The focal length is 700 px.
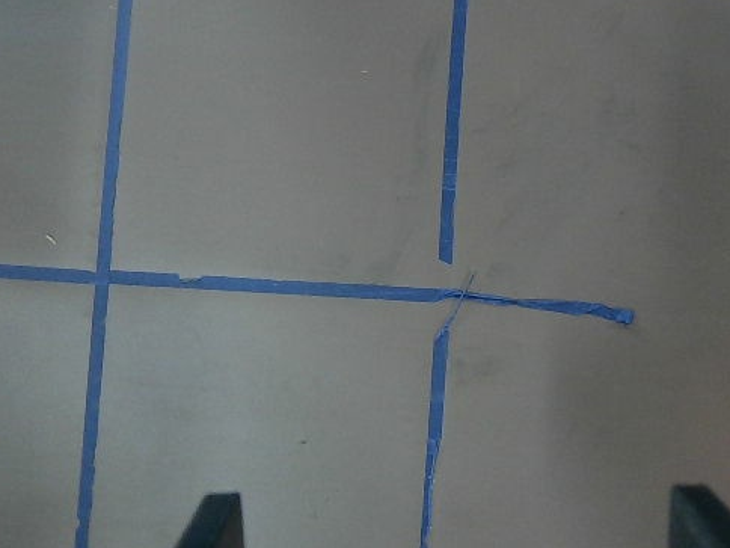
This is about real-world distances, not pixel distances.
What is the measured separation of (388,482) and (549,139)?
0.271m

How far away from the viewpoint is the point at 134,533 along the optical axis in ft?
1.684

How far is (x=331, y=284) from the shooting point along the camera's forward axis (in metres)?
0.505

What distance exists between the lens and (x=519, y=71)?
1.629ft

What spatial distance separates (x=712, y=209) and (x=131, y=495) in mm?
463

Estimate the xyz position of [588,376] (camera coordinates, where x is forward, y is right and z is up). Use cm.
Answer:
(49.5, 16.0, -7.3)

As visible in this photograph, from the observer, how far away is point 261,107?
50.7 centimetres

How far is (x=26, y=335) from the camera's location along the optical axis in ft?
1.696

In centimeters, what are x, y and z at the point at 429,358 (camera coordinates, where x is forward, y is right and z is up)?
(50.1, 4.6, -6.0)

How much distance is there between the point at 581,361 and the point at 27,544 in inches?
16.42

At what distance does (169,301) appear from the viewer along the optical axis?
1.677 feet

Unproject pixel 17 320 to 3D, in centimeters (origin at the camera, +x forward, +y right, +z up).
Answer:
(51.7, -25.0, -3.3)

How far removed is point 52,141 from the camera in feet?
1.691

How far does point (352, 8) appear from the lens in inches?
19.80

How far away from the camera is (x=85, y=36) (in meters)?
0.514

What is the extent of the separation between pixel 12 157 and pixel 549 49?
39.6 cm

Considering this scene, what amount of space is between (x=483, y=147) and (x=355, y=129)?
3.67 inches

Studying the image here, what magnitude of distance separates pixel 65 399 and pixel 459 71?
1.208ft
